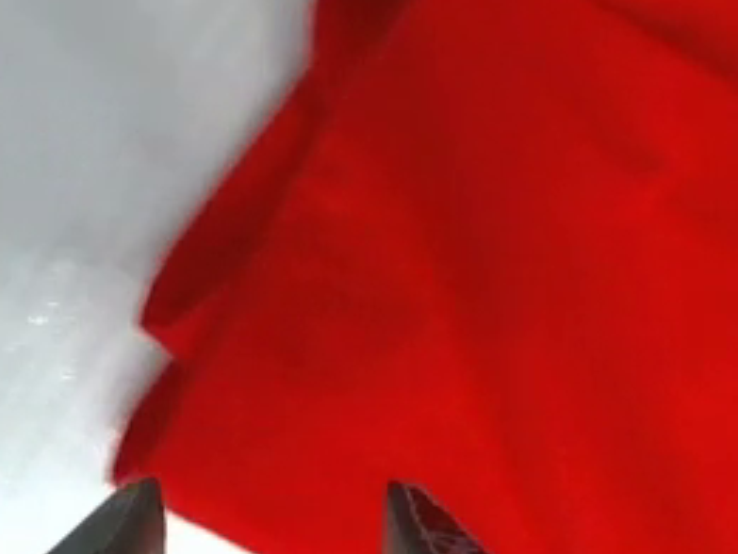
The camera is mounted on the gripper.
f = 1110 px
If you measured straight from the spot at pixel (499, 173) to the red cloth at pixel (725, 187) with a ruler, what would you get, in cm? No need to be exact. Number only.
4
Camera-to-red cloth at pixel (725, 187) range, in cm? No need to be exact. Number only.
19
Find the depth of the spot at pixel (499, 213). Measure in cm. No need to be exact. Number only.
18
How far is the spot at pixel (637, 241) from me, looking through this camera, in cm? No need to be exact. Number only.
19
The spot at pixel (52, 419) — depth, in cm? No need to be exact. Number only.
19
